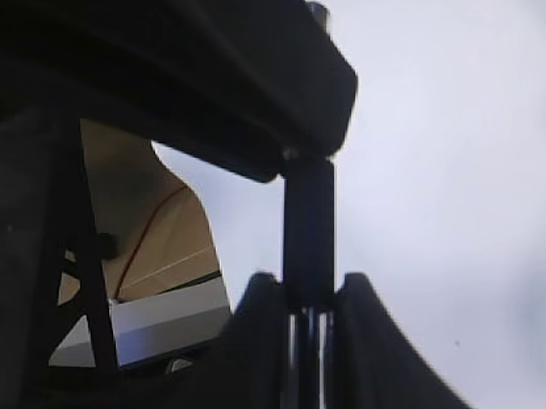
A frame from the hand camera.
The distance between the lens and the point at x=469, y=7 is 0.328 metres.
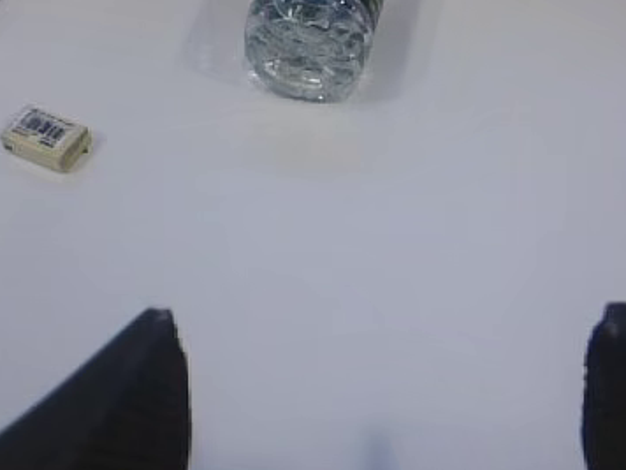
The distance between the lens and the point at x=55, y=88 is 0.434 metres.
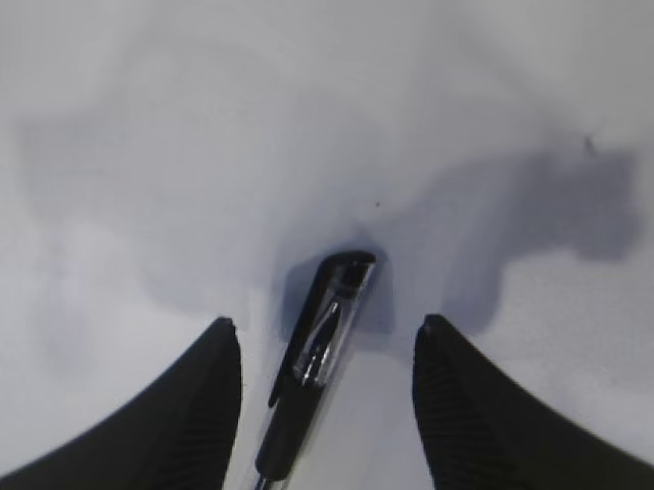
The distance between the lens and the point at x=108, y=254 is 0.136 metres.
